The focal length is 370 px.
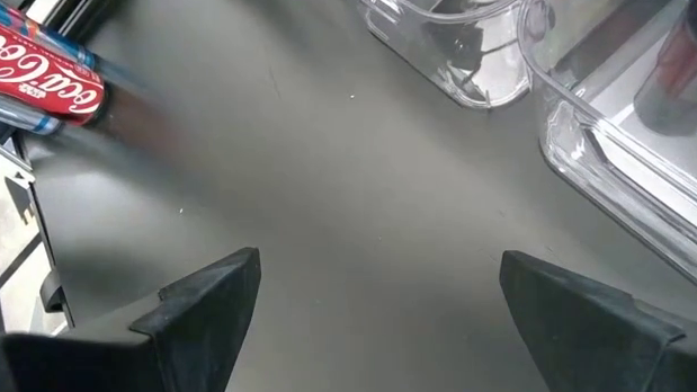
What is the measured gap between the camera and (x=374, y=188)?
0.255 meters

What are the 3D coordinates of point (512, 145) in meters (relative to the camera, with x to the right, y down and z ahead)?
(0.100, -0.031, 0.224)

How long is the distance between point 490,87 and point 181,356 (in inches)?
9.17

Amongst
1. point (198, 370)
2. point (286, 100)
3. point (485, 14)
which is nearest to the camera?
point (198, 370)

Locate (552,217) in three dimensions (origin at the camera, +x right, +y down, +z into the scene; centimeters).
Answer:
(11.5, 1.2, 20.6)

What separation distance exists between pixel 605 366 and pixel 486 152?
6.85 inches

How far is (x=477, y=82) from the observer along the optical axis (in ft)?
0.792

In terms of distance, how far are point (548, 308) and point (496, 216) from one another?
140mm

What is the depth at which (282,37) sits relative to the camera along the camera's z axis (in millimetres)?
327

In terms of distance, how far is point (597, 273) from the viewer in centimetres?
19.1

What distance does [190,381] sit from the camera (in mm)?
69

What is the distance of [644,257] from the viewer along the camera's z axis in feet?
0.604

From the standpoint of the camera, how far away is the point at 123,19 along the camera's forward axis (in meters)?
0.448

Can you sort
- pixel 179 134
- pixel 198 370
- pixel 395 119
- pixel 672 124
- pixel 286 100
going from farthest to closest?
pixel 179 134 > pixel 286 100 > pixel 395 119 > pixel 672 124 > pixel 198 370

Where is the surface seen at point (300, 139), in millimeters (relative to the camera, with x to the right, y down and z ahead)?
(-38, -45, 291)

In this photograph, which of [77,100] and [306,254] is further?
[77,100]

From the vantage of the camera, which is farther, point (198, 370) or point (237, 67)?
point (237, 67)

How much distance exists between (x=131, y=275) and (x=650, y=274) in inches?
15.13

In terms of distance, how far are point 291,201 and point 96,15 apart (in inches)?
16.21

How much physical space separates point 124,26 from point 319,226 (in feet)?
1.262

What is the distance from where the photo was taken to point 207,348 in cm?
7.5

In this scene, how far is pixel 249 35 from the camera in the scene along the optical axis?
34.6 cm

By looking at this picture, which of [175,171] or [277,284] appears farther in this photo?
[175,171]
